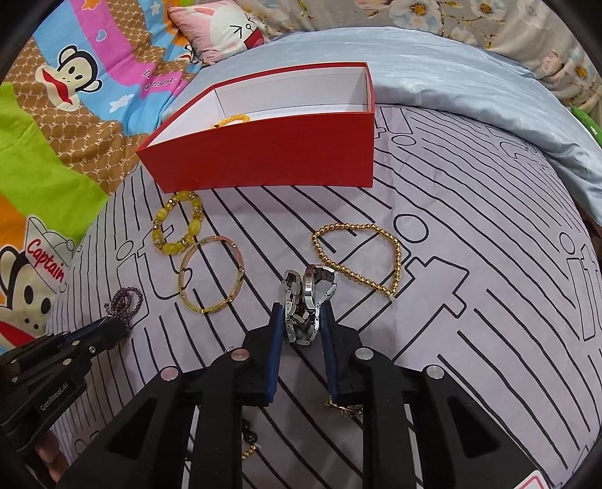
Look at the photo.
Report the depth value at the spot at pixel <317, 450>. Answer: 3.5 in
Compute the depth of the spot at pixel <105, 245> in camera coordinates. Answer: 8.1 in
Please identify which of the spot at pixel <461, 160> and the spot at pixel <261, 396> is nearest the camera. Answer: the spot at pixel <261, 396>
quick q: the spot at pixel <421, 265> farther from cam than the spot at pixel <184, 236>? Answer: nope
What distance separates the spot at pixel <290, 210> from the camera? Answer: 6.9 in
